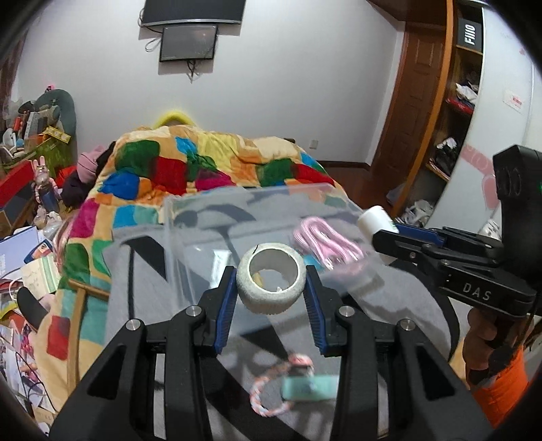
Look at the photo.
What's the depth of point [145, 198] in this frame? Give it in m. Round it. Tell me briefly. From where the picture was taken, point [145, 198] is about 0.54 m away.
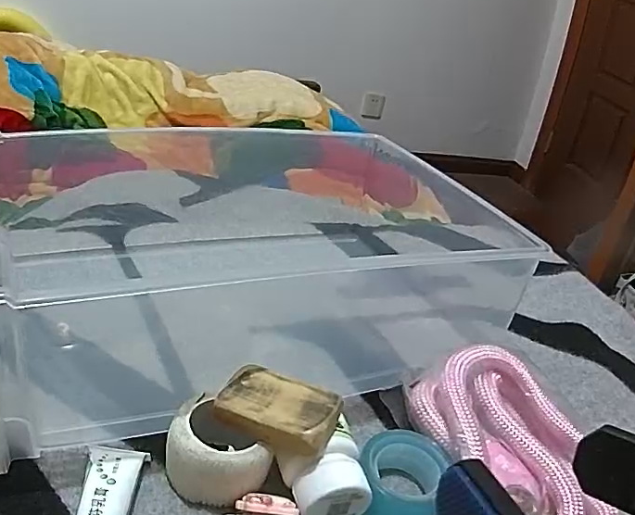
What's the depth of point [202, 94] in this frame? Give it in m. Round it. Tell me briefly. From where the picture was taken, point [202, 94] is about 0.88 m away.
